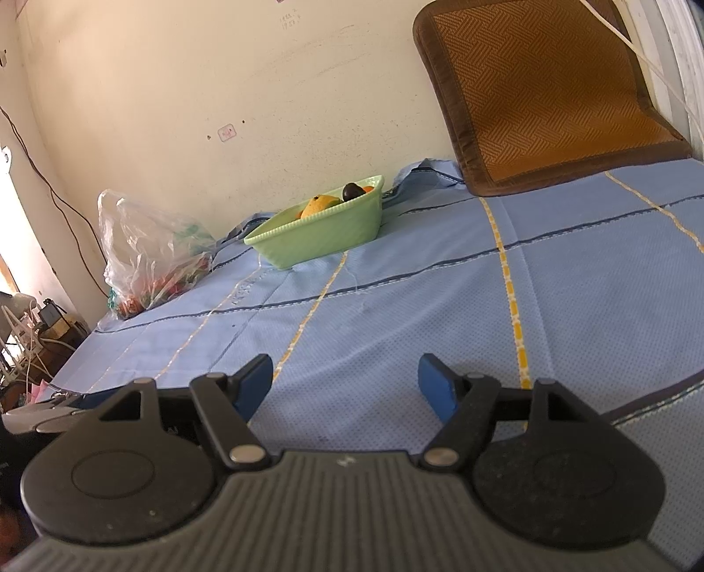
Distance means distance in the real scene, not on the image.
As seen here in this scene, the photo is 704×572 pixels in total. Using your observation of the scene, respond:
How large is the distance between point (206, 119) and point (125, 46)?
0.288 meters

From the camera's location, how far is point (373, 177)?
46.3 centimetres

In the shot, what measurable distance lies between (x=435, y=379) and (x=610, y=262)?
0.513 ft

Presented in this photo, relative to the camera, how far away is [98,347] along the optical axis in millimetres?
456

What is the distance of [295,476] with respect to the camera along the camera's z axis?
53 millimetres

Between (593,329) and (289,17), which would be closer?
(593,329)

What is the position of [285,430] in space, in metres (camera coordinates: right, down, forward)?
(-0.032, 0.079, 0.164)

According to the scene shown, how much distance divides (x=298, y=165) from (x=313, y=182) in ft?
0.123

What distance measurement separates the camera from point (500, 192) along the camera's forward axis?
33.8cm

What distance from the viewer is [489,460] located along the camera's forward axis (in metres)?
0.053

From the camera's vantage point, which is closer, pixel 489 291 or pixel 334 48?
pixel 489 291

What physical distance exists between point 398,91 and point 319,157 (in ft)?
0.538

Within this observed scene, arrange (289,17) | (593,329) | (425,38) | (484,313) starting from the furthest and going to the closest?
(289,17) → (425,38) → (484,313) → (593,329)

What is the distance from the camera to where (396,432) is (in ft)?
0.453

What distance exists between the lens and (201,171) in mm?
547

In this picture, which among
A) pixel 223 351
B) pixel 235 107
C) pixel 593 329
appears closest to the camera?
pixel 593 329

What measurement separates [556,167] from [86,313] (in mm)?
1030

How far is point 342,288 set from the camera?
0.282 metres

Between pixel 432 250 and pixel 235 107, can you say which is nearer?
pixel 432 250

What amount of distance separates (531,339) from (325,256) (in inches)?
9.97

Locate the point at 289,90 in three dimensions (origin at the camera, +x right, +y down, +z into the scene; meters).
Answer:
(-0.086, -0.303, 0.443)

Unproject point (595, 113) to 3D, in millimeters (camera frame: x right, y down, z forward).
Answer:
(368, -253, 326)

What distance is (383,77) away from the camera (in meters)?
0.407
